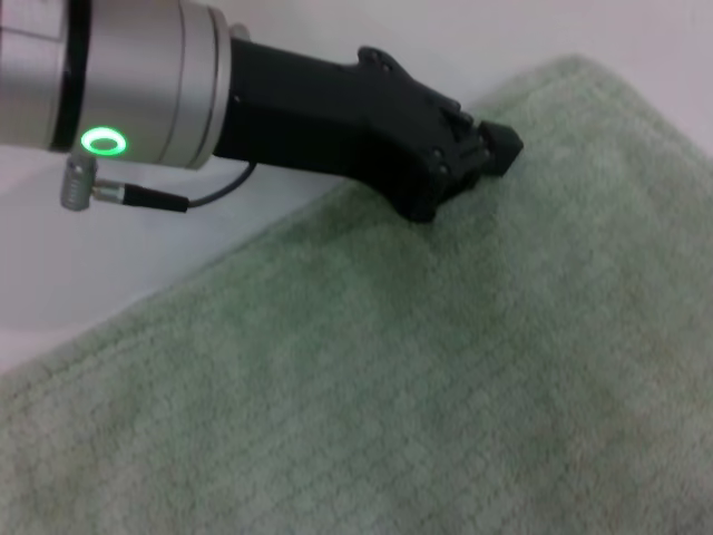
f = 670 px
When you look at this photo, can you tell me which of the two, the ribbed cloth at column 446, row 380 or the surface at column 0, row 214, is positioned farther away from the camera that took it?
the surface at column 0, row 214
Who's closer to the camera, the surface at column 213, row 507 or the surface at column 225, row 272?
the surface at column 213, row 507
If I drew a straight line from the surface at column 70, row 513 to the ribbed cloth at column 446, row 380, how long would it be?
15 cm
